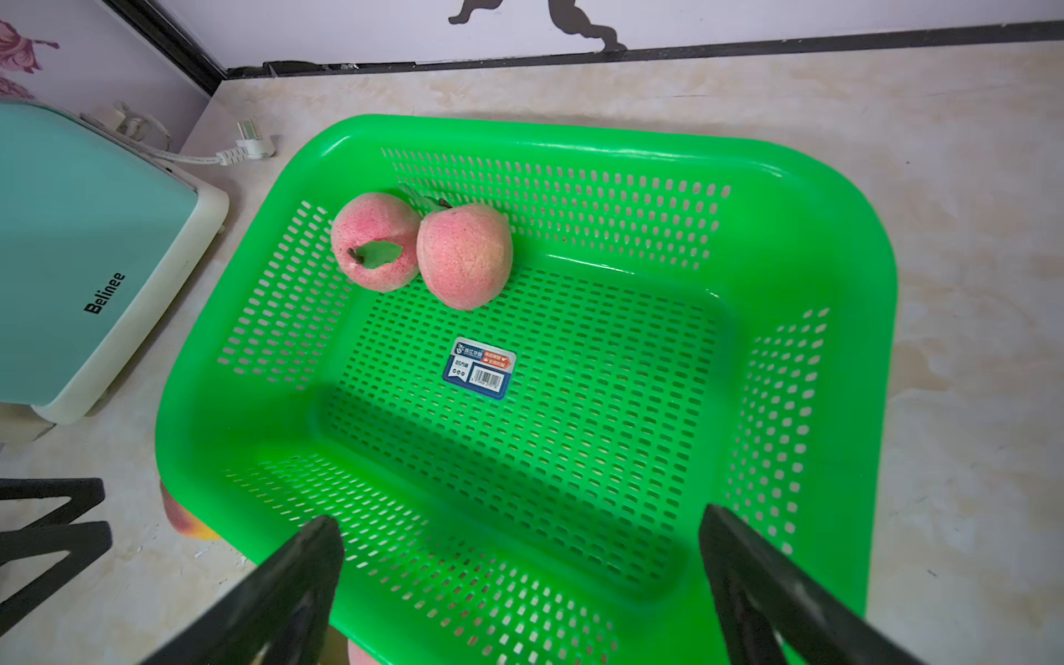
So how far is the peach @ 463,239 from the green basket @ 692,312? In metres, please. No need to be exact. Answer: approximately 0.17 m
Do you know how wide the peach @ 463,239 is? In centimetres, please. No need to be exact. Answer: approximately 7 cm
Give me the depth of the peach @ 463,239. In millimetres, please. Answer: approximately 256 mm
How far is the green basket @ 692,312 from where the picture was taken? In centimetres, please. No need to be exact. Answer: approximately 26 cm
